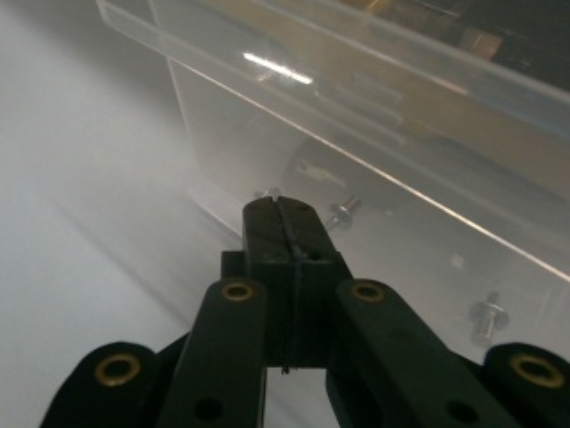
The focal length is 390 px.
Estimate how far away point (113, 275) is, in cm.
14.5
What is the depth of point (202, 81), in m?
0.196
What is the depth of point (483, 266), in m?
0.141
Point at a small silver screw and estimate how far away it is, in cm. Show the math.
Pixel: (488, 316)
Edges: (472, 320), (508, 320)
Apparent size = 508 − 472 = 36 px
Actual size ≈ 1.2 cm
Depth = focal length × actual size ÷ apparent size = 390 × 1.2 ÷ 36 = 13.0 cm
